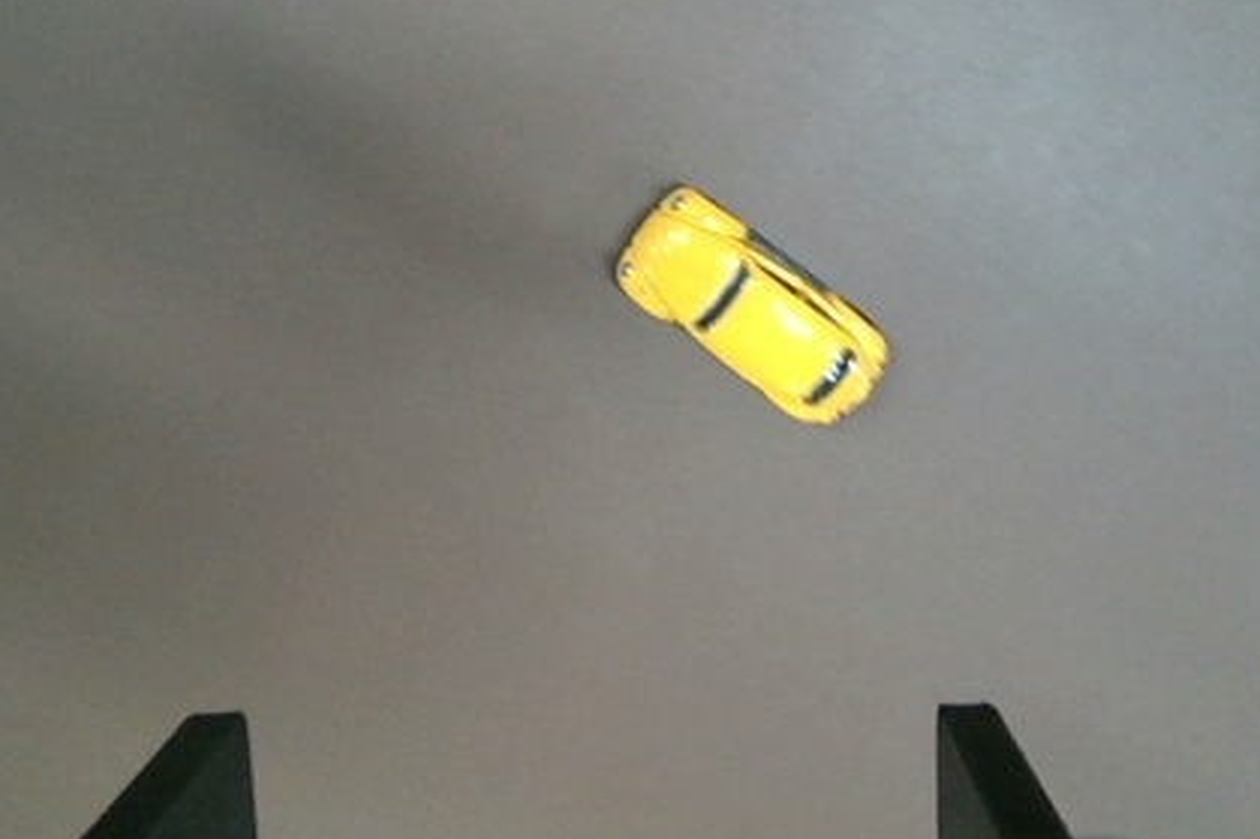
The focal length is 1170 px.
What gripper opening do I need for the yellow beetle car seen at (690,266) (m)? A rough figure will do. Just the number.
0.04
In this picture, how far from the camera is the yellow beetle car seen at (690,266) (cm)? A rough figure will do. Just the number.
41
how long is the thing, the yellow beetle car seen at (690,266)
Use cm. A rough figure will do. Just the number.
10
